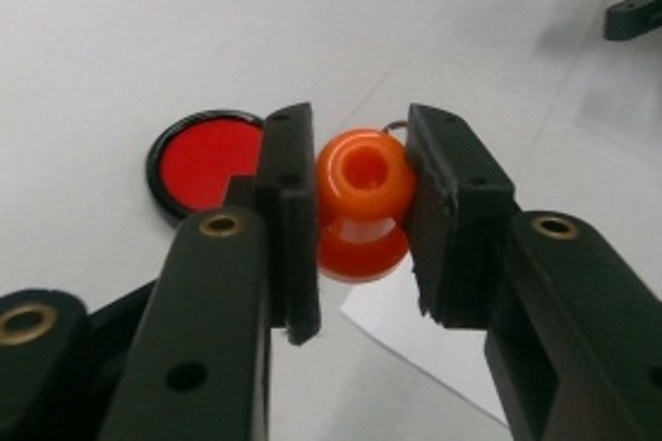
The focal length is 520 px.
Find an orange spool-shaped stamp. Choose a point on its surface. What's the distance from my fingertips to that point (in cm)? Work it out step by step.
Where the fingertips would meet: at (346, 176), depth ≈ 10.8 cm
Orange spool-shaped stamp: at (363, 171), depth ≈ 10.5 cm
Ahead = object depth − fingertip depth = 10.5 − 10.8 = -0.3 cm
Right of the fingertips ≈ 0.3 cm
Down from the fingertips ≈ -0.1 cm
Distance = √(ahead² + right² + down²) = √((-0.3)² + 0.3² + (-0.1)²) = 0.4 cm
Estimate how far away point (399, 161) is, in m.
0.103
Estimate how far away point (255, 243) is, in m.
0.074
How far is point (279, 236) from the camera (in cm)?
8.3
